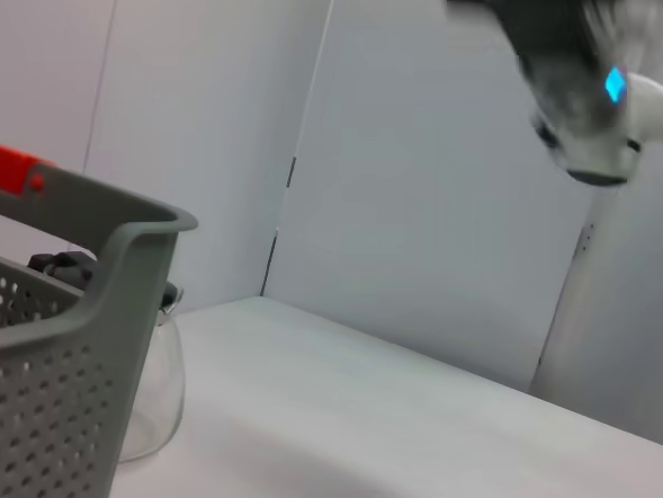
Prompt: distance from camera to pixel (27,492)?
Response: Roughly 27.6 centimetres.

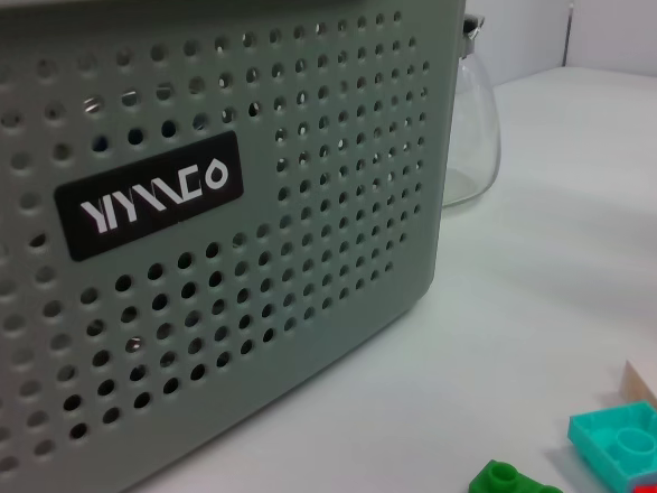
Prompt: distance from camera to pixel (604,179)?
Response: Roughly 51.2 centimetres.

